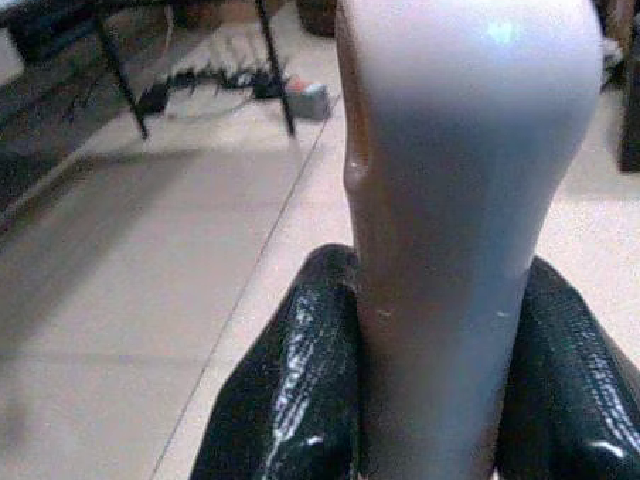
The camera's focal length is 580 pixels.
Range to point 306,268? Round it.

Maybe 3 in.

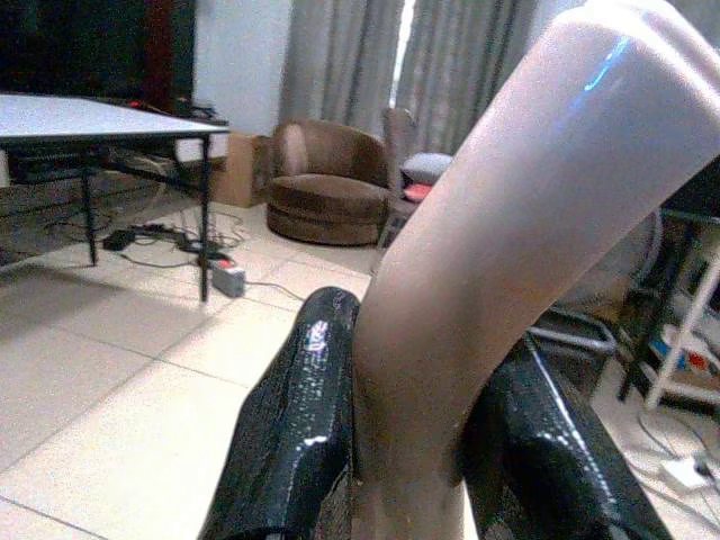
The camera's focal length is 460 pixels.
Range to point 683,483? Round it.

Maybe 43 in.

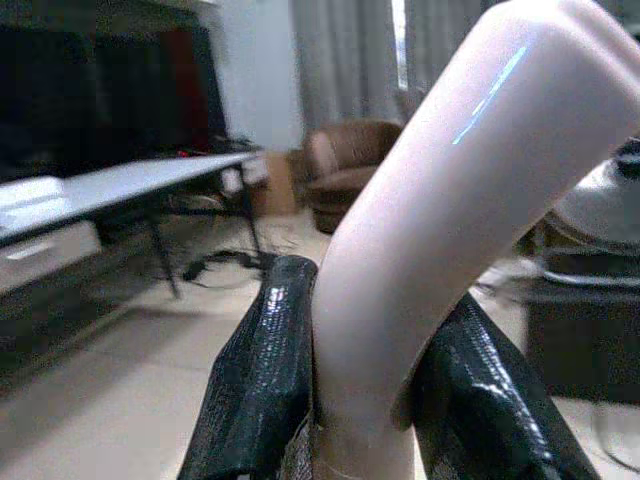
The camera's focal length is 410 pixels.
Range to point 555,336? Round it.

Maybe 36 in.

